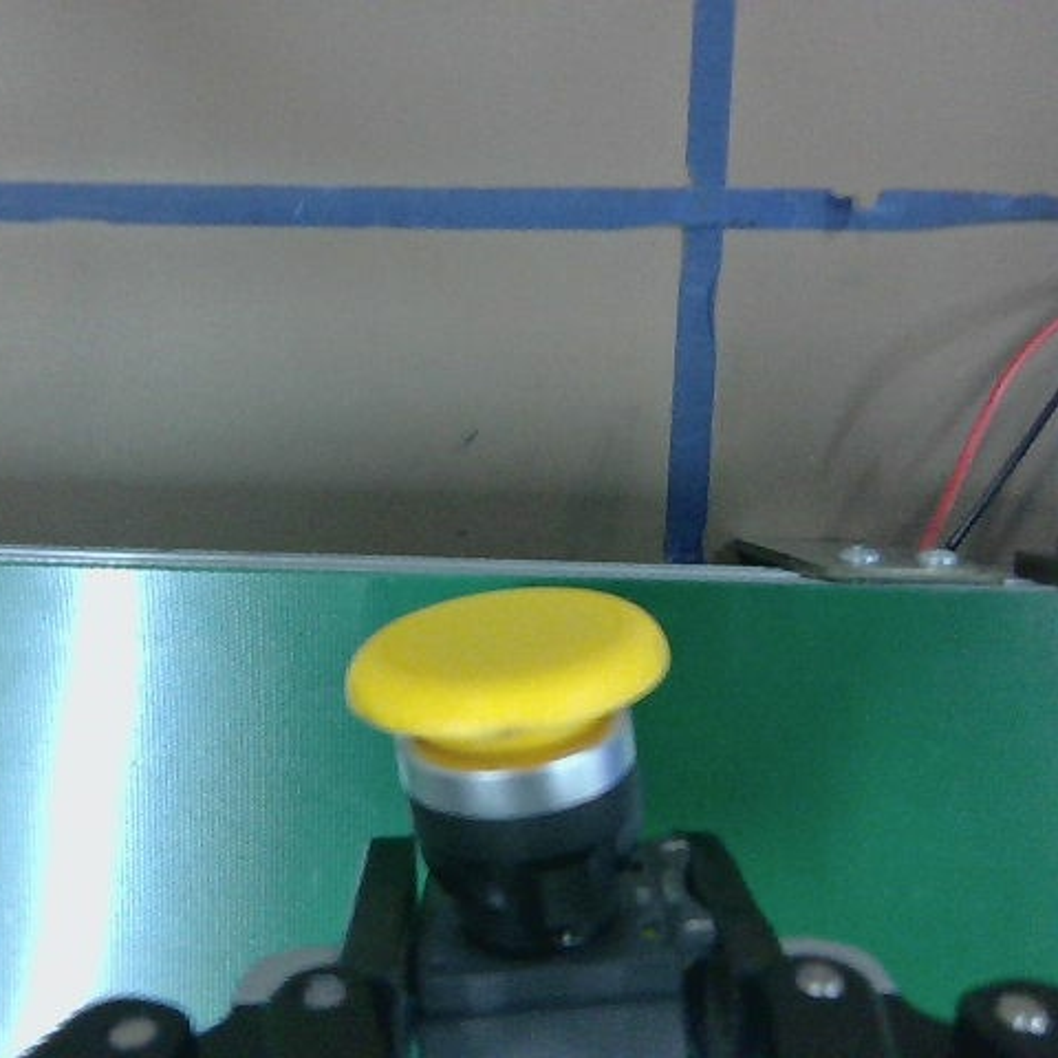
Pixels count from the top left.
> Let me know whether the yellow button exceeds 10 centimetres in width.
no
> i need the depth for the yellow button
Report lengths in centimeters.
13.0 centimetres
